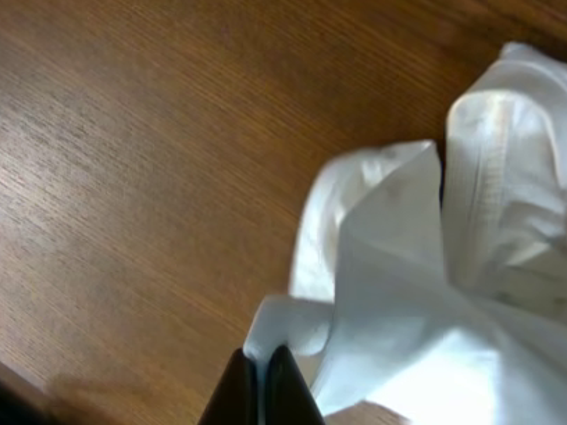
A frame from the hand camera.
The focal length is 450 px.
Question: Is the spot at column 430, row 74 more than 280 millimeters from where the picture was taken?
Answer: no

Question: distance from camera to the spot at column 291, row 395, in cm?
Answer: 7.2 centimeters

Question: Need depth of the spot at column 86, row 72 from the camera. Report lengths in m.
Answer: 0.226 meters

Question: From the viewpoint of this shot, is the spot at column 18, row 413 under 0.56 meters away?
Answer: yes

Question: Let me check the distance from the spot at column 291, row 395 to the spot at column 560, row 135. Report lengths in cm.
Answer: 16.9 centimeters

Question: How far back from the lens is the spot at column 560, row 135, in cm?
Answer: 18.5 centimeters

